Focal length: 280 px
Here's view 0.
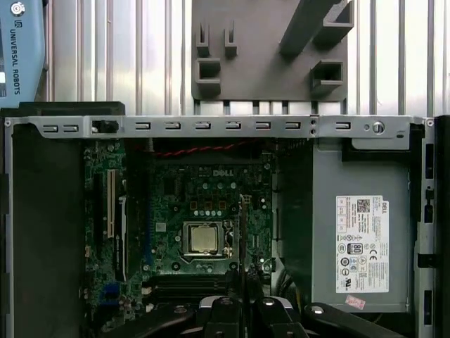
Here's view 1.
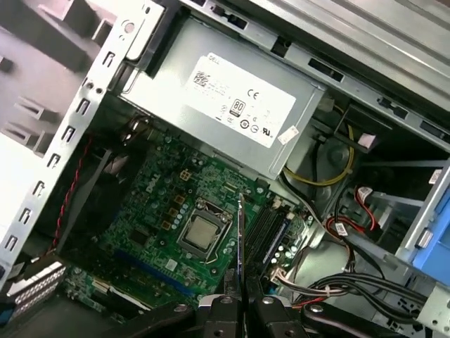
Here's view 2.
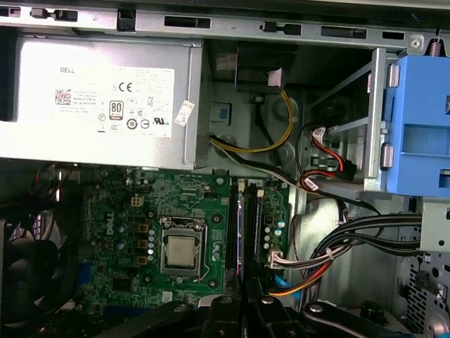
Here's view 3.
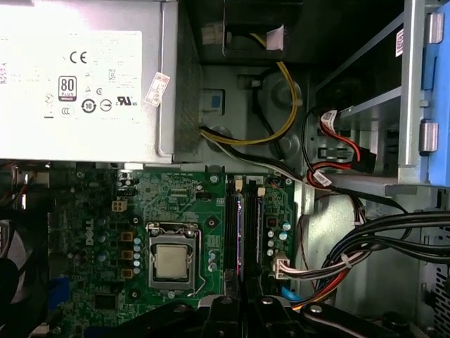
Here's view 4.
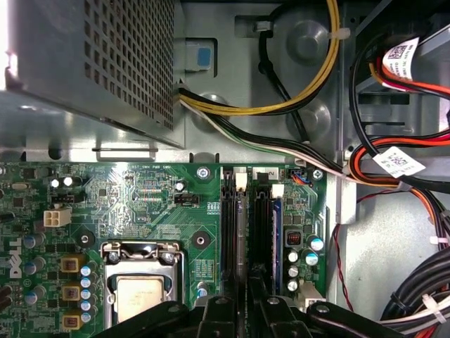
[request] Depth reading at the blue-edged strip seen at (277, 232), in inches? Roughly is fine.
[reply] 6
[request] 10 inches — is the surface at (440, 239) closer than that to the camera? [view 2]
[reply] Yes.
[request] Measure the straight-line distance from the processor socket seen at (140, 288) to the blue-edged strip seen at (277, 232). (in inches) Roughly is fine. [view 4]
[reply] 4
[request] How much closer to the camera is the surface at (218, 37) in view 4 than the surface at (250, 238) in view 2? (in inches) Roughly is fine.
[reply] 5
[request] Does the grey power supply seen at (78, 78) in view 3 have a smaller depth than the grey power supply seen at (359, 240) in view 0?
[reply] Yes.
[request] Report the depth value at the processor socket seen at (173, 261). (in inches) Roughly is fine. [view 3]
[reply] 11
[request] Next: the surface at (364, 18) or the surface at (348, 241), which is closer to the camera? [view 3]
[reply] surface at (364, 18)
